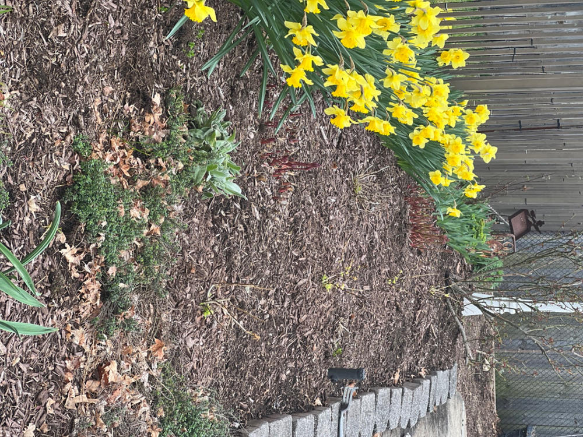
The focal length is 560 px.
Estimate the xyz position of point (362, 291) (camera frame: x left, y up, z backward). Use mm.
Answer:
(-484, -496, -3838)

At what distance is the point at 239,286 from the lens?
9.04 feet

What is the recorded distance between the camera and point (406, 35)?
11.0 ft

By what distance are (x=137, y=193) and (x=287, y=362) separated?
4.29 ft

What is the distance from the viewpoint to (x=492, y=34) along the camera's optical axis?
3941 millimetres

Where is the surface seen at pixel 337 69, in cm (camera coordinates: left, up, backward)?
(-17, 54, -205)

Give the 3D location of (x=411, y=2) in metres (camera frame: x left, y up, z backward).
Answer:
(-0.46, 0.82, -2.13)

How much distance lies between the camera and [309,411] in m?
3.10

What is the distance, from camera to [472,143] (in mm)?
3559

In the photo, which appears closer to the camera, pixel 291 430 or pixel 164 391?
pixel 164 391

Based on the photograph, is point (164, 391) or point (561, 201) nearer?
point (164, 391)

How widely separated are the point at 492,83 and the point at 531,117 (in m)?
0.57

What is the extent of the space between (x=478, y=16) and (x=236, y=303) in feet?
8.45

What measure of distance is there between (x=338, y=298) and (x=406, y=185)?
1414 mm

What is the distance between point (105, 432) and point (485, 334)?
5504 millimetres

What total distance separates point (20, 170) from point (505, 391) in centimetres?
670

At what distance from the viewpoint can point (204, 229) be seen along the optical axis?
259cm

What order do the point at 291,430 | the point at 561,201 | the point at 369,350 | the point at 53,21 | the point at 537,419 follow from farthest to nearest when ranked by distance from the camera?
the point at 537,419 → the point at 561,201 → the point at 369,350 → the point at 291,430 → the point at 53,21

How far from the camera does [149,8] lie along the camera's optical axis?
2.32 meters

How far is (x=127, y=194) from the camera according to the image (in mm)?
2225

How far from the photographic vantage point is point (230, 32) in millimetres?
2707

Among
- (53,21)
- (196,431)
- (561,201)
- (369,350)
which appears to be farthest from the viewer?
(561,201)

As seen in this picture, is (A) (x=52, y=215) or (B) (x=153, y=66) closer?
(A) (x=52, y=215)
